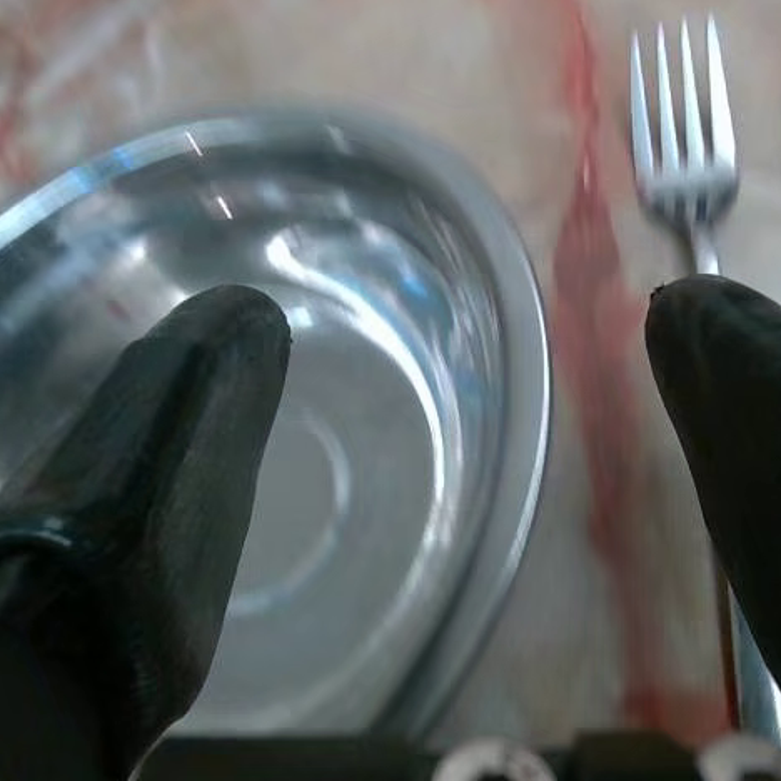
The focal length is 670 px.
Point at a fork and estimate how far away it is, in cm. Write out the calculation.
Pixel: (690, 192)
Edge pixels: (633, 153), (734, 142)
Apparent size = sqrt((734 - 633)^2 + (153 - 142)^2) = 102 px
Actual size ≈ 2.3 cm
Distance from the camera = focal length * actual size / apparent size = 670 * 2.3 / 102 = 15.1 cm
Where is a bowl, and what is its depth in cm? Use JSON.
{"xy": [408, 448], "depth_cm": 14.1}
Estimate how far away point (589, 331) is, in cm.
14.1
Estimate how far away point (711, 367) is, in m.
0.08
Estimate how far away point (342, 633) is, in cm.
12.6
